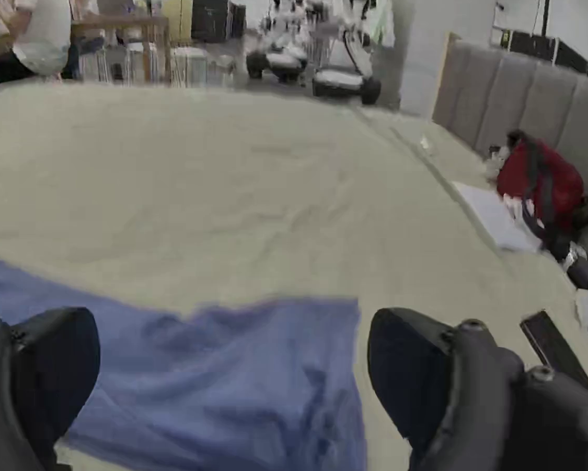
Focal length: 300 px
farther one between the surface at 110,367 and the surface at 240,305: The surface at 240,305
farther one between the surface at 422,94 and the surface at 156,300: The surface at 422,94
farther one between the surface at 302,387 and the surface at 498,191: The surface at 498,191
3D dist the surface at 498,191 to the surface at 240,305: 70 centimeters
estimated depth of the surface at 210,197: 45 centimeters
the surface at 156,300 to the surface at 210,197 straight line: 21 centimeters
